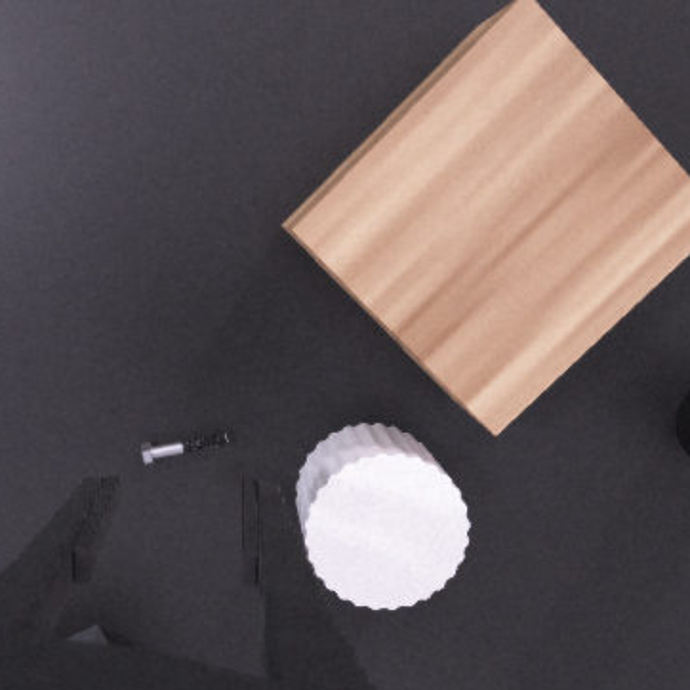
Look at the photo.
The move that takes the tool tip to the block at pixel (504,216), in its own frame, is 61 mm to the right, 50 mm up and 10 mm forward.
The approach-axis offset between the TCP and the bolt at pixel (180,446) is 37 mm.
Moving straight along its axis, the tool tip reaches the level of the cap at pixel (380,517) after 16 mm.
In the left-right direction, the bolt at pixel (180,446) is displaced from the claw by 3 mm to the left.
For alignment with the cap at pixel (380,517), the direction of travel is right.
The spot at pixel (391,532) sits 48 mm from the gripper's fingertips.
